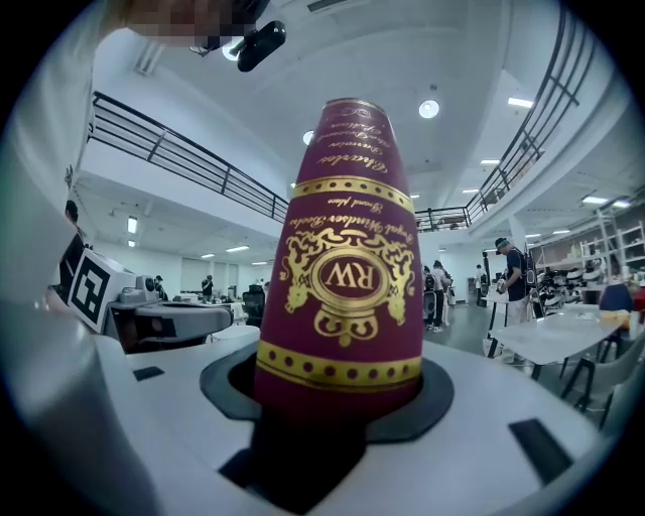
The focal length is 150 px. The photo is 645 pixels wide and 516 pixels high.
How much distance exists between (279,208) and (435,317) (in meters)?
5.211

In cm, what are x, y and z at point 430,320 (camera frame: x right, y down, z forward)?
(243.1, 146.7, 292.9)

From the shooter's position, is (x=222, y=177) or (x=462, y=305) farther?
(x=462, y=305)

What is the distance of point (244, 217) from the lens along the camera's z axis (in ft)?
10.009

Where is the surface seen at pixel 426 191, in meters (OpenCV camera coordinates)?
(5.548, -3.526, 7.010)

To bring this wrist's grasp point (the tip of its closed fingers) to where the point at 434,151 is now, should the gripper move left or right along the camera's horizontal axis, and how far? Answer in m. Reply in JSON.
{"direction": "right", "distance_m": 4.180}

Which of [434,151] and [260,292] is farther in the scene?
[434,151]

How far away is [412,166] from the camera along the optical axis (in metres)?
5.511

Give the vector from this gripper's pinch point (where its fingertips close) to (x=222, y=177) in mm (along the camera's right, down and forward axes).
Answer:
(-2153, -1726, 2555)

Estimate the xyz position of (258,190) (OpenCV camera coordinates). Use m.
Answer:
(-1.707, -1.710, 3.595)

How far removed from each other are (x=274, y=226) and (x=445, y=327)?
4.923 meters

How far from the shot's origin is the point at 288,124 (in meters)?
3.577

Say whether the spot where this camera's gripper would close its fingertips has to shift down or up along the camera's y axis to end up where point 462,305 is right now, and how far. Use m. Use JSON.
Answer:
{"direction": "down", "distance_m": 1.816}

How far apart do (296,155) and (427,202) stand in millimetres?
7855

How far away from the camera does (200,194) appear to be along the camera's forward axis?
2152 mm

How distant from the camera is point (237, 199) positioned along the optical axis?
317.2 cm

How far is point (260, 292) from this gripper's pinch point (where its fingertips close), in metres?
3.008

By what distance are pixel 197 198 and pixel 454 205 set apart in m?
10.880

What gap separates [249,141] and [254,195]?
1.800m

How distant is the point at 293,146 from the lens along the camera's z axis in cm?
440.5

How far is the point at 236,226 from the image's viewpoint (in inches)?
121.59

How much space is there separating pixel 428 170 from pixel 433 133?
2.138m

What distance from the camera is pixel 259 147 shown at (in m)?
3.907

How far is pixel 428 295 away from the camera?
276.3 cm
